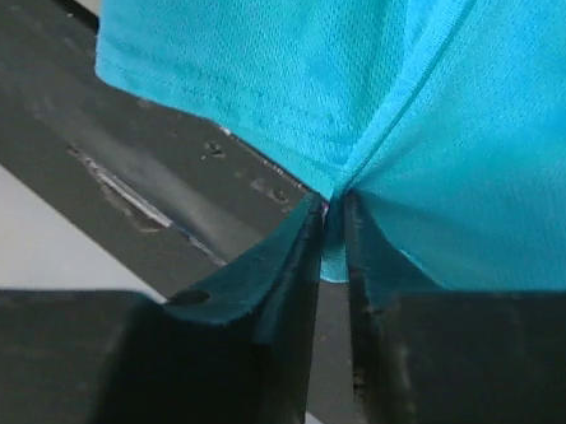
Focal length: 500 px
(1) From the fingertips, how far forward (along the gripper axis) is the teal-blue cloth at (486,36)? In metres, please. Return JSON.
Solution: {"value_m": 0.019}
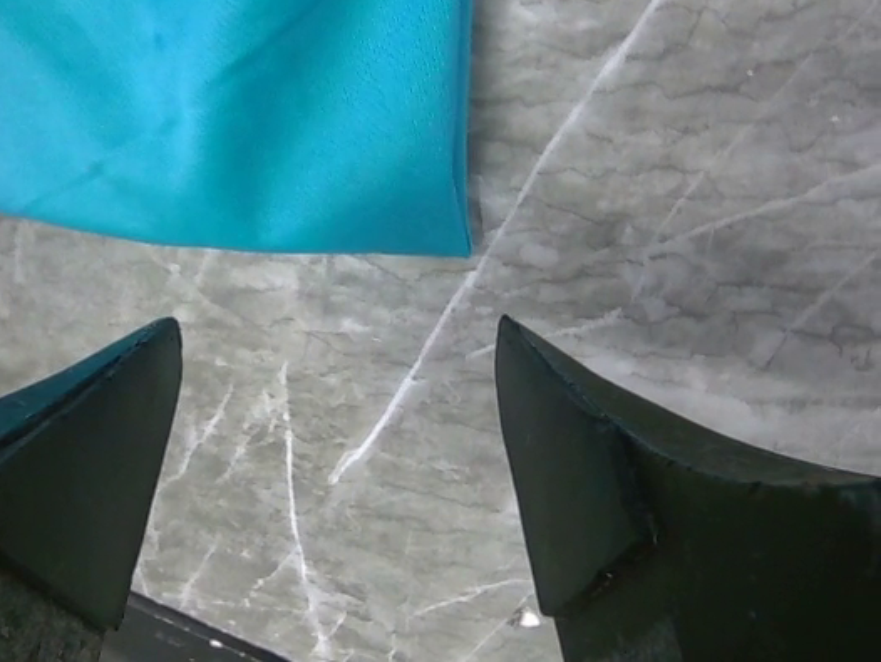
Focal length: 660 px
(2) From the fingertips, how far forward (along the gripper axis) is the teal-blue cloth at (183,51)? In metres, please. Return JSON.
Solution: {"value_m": 0.071}
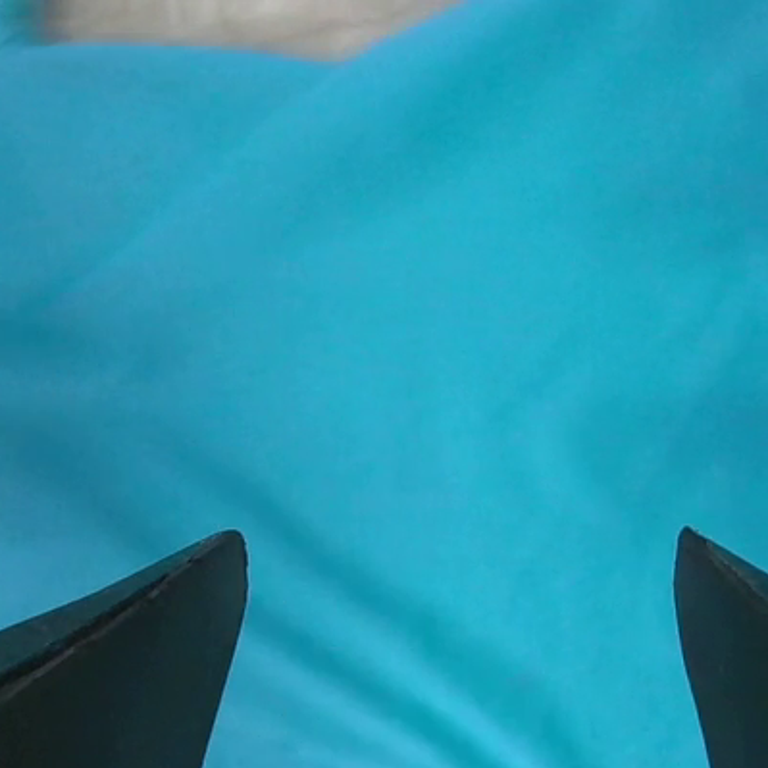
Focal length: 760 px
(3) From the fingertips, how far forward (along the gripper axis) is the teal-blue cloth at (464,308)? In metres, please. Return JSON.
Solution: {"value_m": 0.157}
